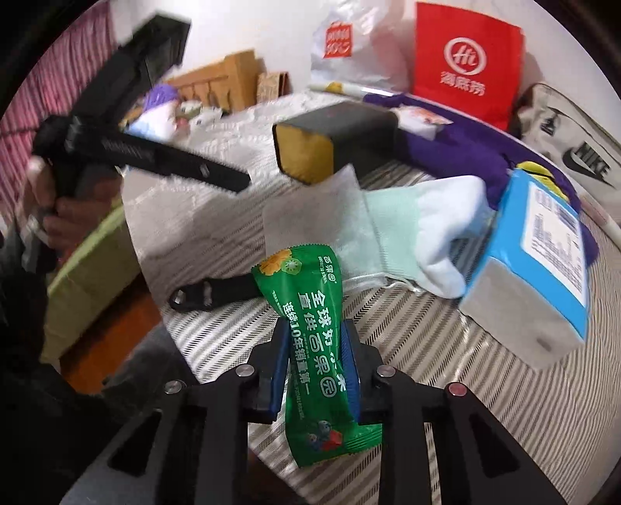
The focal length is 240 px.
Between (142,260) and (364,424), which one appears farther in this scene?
(142,260)

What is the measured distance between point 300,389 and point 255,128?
401 mm

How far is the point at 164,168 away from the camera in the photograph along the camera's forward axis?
0.345 ft

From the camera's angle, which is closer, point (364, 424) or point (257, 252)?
point (364, 424)

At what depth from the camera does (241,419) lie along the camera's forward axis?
0.057m

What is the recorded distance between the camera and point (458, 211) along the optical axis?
136mm

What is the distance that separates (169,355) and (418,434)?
11.39 inches

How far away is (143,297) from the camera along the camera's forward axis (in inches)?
34.25

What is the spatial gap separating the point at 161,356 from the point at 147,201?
20.3cm

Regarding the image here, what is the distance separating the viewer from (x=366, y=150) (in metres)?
0.212

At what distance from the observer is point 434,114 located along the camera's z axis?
28.3 centimetres

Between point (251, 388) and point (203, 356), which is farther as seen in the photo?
point (203, 356)

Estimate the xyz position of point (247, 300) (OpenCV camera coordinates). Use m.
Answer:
(-0.047, 0.025, 0.159)

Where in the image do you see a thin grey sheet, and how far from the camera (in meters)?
(310, 209), 0.185 meters

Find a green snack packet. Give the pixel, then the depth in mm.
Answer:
(306, 287), 130 mm

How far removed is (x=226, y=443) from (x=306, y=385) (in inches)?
2.42

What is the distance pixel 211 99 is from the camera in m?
1.017

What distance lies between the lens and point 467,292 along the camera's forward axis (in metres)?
0.126

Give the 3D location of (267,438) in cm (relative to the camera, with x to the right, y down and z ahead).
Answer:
(-2.7, 9.7, 10.5)

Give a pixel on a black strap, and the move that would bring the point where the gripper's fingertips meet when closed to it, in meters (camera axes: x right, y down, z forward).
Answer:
[209, 295], offset (-0.078, -0.014, 0.031)
